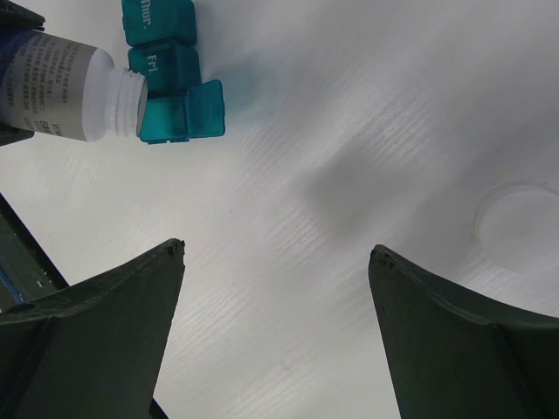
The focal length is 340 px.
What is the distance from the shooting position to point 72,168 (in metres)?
0.28

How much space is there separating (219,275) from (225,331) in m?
0.04

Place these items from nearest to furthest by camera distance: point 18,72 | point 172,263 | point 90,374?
point 90,374, point 172,263, point 18,72

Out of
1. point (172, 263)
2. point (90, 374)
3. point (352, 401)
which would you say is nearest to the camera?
point (90, 374)

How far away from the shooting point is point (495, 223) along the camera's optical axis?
0.540ft

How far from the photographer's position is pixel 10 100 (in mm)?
163

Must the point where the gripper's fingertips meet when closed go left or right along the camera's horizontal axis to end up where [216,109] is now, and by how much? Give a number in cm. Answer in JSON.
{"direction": "left", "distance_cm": 3.2}

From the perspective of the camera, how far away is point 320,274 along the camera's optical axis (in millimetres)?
210

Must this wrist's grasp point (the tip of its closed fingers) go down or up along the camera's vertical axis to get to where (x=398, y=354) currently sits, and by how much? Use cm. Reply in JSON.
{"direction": "down", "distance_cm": 2.9}

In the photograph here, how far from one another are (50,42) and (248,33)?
0.10 metres

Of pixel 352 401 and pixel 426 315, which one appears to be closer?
pixel 426 315

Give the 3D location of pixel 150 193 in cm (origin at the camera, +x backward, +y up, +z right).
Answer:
(-25.4, 1.2, -9.7)

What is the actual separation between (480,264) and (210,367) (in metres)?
0.20

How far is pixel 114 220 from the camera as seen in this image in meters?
0.28

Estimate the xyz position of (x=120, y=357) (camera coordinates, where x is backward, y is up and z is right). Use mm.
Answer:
(-93, -41, -44)

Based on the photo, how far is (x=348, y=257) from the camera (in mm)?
200

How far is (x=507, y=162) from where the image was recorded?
0.16 meters

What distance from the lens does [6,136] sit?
16.9cm

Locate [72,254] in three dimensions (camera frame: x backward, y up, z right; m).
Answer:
(-0.308, -0.041, -0.189)

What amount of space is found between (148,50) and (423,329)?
0.675 feet

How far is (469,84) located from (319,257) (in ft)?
0.39

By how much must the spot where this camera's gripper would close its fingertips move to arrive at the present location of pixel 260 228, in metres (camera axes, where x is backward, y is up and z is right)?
(-0.071, 0.006, -0.010)

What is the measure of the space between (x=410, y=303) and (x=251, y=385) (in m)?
0.19

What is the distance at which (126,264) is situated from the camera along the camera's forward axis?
112 mm

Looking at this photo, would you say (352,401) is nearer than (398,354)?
No

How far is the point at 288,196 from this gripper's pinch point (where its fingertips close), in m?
0.07

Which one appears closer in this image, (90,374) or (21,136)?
(90,374)
